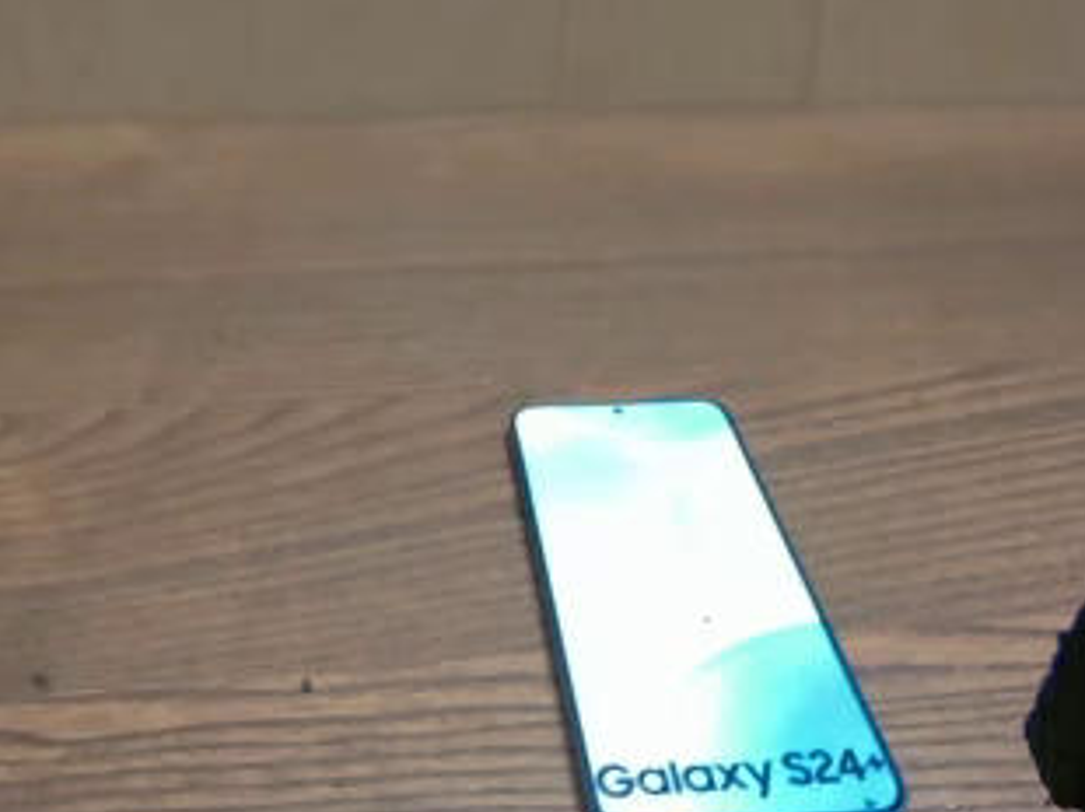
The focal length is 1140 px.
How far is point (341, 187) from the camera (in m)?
0.547
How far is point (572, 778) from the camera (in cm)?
27.5
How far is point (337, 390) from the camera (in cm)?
40.7
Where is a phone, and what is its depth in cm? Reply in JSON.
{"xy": [733, 750], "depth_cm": 27.4}
